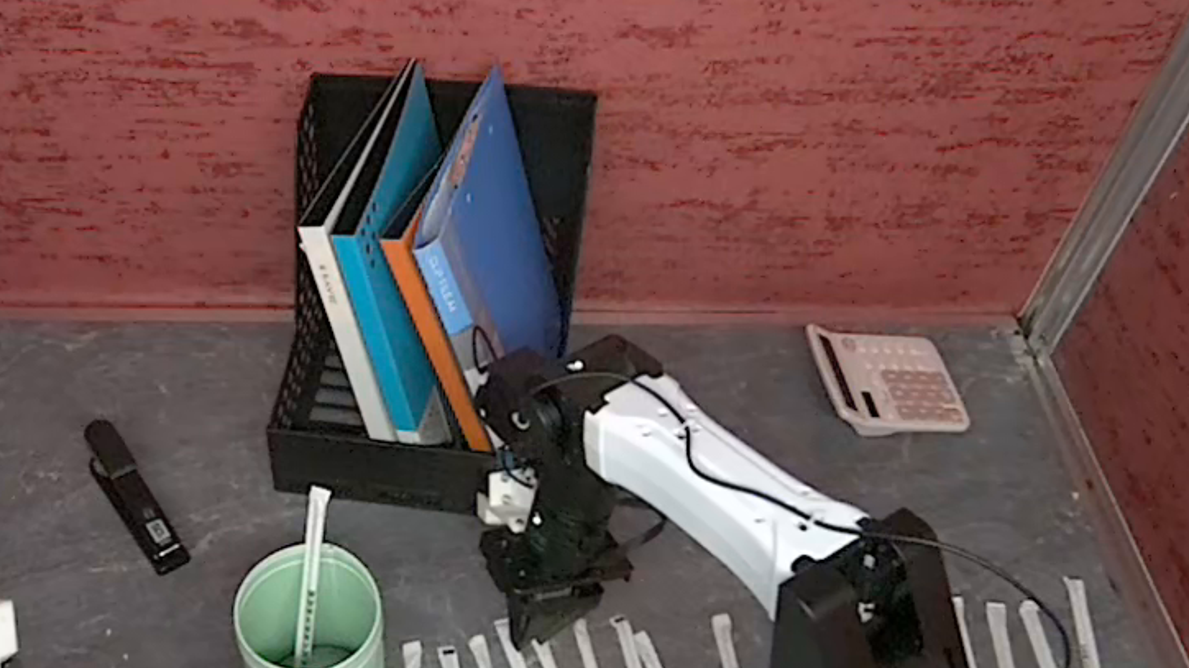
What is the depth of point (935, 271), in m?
1.213
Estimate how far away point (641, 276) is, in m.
1.218
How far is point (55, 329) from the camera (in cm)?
122.1
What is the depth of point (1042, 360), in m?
1.268
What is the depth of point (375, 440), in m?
1.023
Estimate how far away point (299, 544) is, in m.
0.868
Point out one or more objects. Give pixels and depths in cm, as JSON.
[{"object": "seventeenth wrapped straw", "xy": [321, 499], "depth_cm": 85.4}, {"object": "twelfth wrapped straw", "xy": [1078, 613], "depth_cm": 101.1}, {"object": "eleventh wrapped straw", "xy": [997, 622], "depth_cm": 100.8}, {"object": "black stapler", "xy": [130, 488], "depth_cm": 107.9}, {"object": "black file organizer", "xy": [327, 440], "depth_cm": 101.2}, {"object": "blue folder", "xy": [493, 242], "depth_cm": 104.1}]
